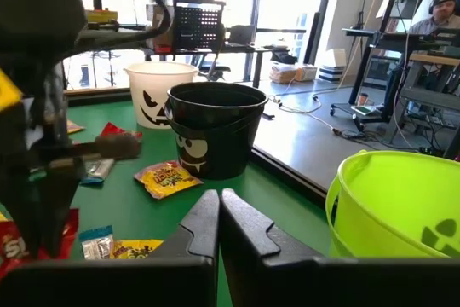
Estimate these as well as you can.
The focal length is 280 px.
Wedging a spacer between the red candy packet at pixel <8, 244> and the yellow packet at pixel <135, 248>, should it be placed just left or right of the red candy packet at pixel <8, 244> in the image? right
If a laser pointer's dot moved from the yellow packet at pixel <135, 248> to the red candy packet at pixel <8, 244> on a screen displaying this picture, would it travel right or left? left
